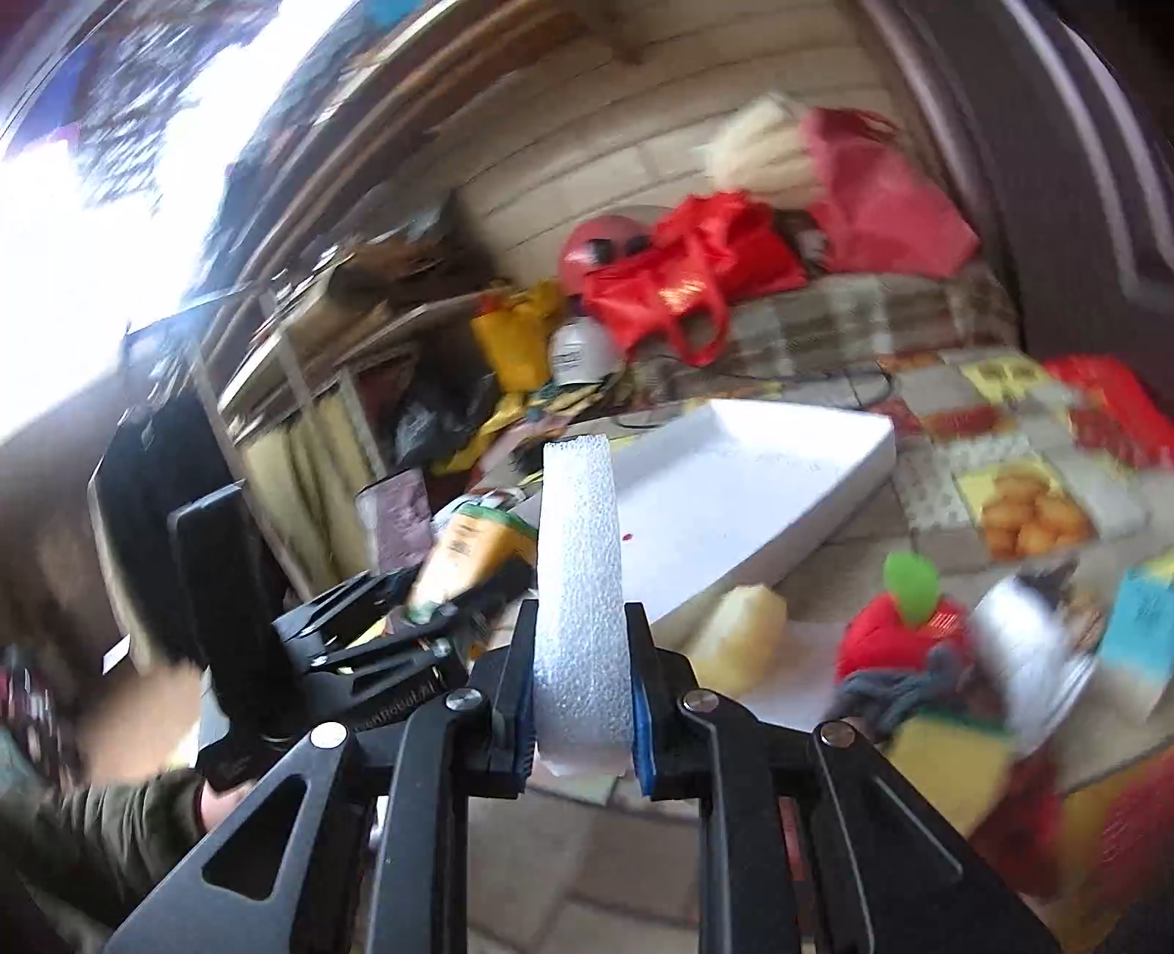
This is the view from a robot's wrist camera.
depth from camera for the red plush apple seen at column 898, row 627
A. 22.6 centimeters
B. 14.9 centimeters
B
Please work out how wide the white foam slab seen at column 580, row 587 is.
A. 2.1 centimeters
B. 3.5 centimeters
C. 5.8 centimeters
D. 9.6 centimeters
A
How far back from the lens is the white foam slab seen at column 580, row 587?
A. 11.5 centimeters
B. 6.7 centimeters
A
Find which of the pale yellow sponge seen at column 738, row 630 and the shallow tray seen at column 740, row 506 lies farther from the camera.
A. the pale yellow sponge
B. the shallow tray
B
